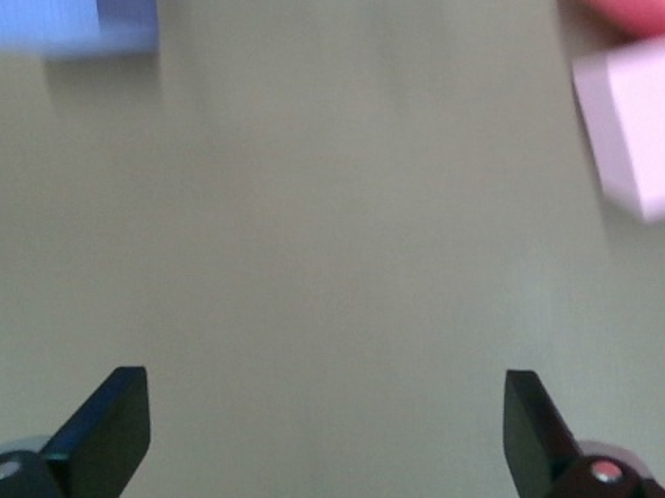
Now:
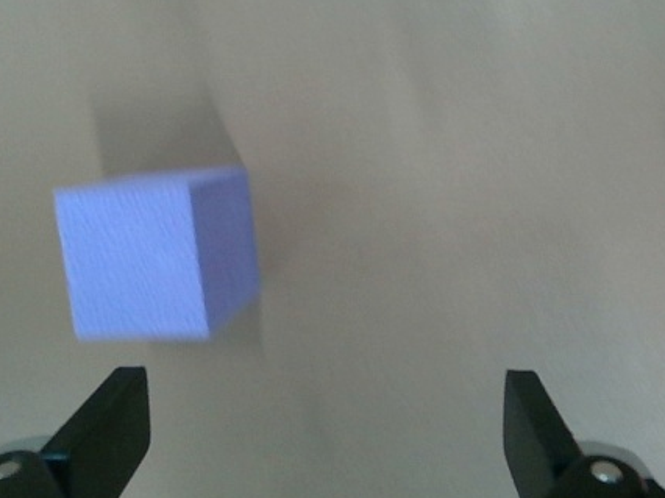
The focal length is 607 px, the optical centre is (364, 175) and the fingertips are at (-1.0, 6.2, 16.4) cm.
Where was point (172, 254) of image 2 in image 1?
out of view
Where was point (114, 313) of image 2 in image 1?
[7, 15]
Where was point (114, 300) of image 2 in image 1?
[8, 2]
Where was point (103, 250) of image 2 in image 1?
out of view
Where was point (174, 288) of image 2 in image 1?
out of view
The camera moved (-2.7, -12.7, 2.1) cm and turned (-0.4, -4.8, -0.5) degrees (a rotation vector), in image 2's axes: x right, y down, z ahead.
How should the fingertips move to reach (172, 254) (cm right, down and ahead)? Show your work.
Same point in image 1: out of view, so can't triangulate
Estimated depth ≈ 23.6 cm
Right of the camera = (x - centre x) · depth / focal length = (172 - 364) · 23.6 / 607 = -7.5 cm
Down from the camera = (y - centre y) · depth / focal length = (254 - 175) · 23.6 / 607 = 3.1 cm
From the fingertips = (right, down, depth) - fingertips = (-7.5, 3.1, 23.6) - (-1.0, 6.2, 16.4) = (-6.5, -3.1, 7.2) cm
Between the fingers? no
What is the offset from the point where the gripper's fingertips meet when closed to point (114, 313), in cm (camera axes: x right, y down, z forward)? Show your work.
Same point in image 1: (7, 15)
Lens distortion: small
With the camera's turn undone = (7, 15) rotated by (0.4, 4.8, 0.5) degrees = (73, 15)
Shift in y = 15 - 313 = -298 px
Pixels from centre = 15 - 175 = -160 px
Depth = (focal length · move down - pixels from centre · move ahead) / shift = (607 · (-12.7) - (-160) · 2.1) / (-298) = (-7708.9 - (-336)) / (-298) = -7372.9 / (-298) = 24.7 cm
Right of the camera = (x - centre x) · depth / focal length = (114 - 364) · 24.7 / 607 = -10.2 cm
Down from the camera = (y - centre y) · depth / focal length = (313 - 175) · 24.7 / 607 = 5.6 cm
From the fingertips = (right, down, depth) - fingertips = (-10.2, 5.6, 24.7) - (-1.0, 6.2, 16.4) = (-9.2, -0.6, 8.3) cm
Between the fingers? no
